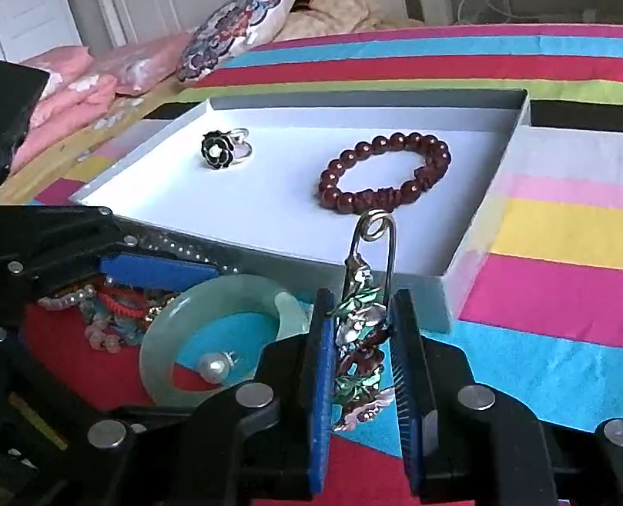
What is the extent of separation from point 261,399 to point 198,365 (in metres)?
0.131

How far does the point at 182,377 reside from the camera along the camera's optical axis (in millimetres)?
210

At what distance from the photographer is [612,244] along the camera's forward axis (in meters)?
0.191

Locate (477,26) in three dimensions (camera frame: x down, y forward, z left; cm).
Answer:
(-26.9, 49.6, -19.7)

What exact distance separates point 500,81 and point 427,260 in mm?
231

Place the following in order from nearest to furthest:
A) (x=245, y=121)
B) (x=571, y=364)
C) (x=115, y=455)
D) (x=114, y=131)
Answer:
(x=115, y=455)
(x=571, y=364)
(x=245, y=121)
(x=114, y=131)

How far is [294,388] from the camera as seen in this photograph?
0.299 feet

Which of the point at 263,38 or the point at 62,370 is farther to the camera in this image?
the point at 263,38

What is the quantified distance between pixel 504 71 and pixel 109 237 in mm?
347

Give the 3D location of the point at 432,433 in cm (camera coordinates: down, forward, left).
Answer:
(3.3, 7.8, -2.1)

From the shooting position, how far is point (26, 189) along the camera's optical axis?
3.292ft

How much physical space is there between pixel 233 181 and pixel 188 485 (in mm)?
294

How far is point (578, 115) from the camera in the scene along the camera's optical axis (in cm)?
28.3

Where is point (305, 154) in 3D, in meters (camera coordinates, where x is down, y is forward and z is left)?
(-0.072, 0.342, 0.005)

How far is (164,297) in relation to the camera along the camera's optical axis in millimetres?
249

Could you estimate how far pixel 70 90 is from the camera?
125.4 cm

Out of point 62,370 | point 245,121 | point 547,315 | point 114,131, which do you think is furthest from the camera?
point 114,131

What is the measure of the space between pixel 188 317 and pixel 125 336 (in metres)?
0.042

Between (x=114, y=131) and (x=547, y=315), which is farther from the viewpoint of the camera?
(x=114, y=131)

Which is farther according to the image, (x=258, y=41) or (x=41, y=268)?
(x=258, y=41)

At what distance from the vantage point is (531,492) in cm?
5.9

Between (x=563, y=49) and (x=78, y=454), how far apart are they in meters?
0.482

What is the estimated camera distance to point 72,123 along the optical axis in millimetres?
1260
